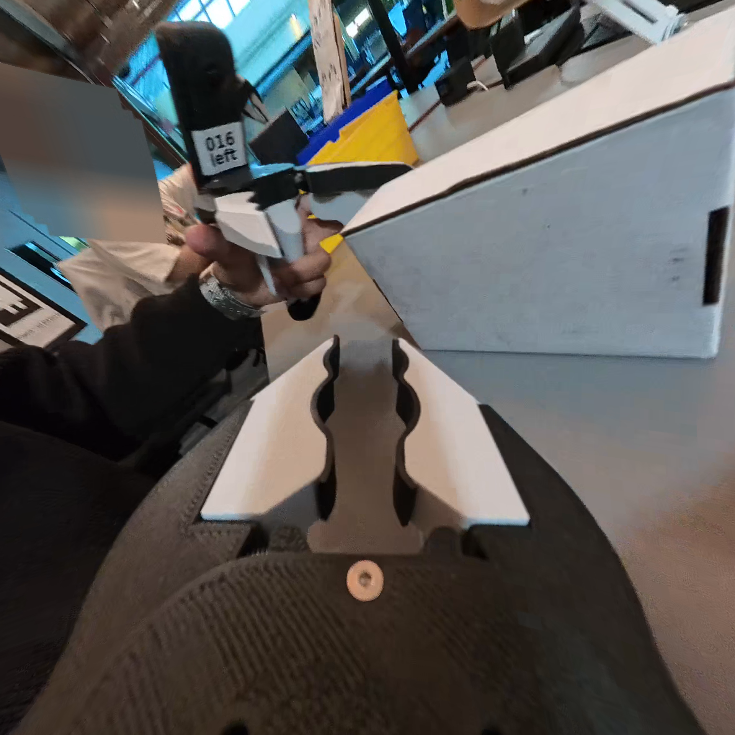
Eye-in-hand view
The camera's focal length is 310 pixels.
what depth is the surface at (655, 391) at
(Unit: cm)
It's roughly 13.7 centimetres from the lens.
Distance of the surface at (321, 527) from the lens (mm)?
Around 200 millimetres.
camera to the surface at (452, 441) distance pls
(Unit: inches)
It's roughly 3.2 inches from the lens.
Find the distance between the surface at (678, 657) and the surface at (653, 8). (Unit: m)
0.423 metres
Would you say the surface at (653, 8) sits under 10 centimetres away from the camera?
No.
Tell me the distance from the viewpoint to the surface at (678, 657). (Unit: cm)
The surface at (678, 657) sits about 9.3 centimetres away.
